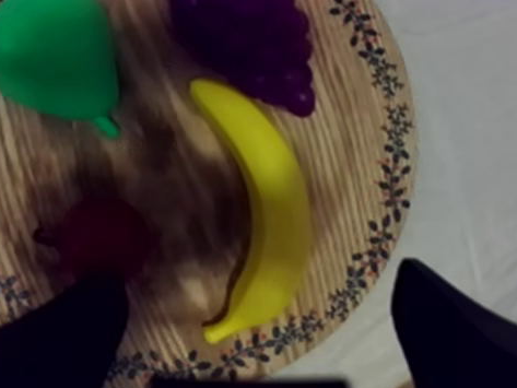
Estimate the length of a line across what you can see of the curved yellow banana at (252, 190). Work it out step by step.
Actual size ≈ 12.2 cm
Endpoints: (247, 99), (260, 324)
Apparent size = √((260 - 247)² + (324 - 99)²) = 225 px
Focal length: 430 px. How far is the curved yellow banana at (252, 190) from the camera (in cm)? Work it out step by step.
Depth = focal length × actual size / apparent size = 430 × 12.2 / 225 = 23.3 cm
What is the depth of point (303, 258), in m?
0.223
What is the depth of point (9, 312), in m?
0.200
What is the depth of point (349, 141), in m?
0.257
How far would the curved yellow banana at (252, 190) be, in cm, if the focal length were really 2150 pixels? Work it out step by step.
Depth = focal length × actual size / apparent size = 2150 × 12.2 / 225 = 116.6 cm
